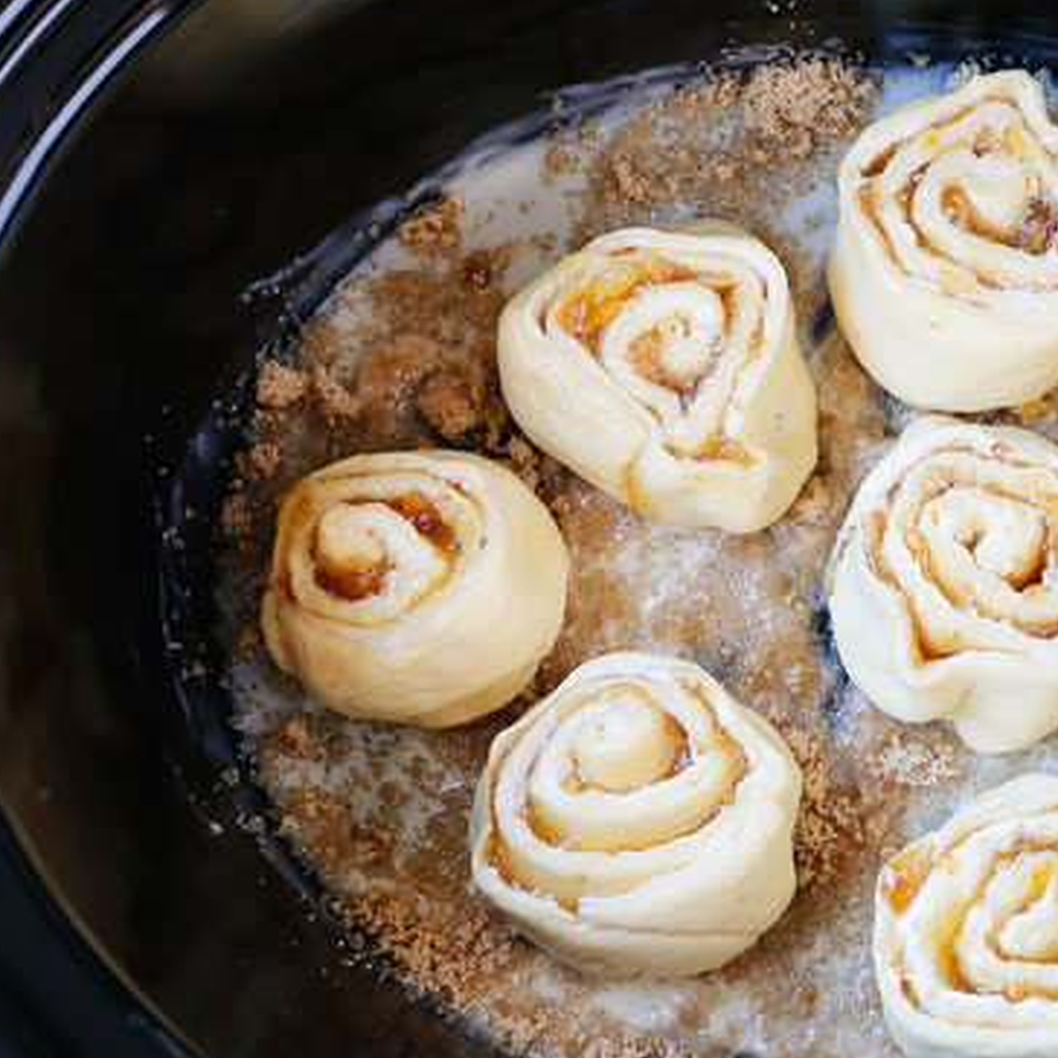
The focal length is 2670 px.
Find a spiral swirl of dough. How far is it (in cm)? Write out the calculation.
Location: (978, 248)
Endpoints: (951, 411), (1010, 71)
Size in the image = sqrt((1010 - 951)**2 + (411 - 71)**2) = 345 px
Actual size ~ 5.7 cm
Distance from the camera = focal length * actual size / size in the image = 2670 * 5.7 / 345 = 44.1 cm
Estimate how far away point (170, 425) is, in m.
0.44
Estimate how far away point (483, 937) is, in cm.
43.4
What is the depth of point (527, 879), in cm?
42.0
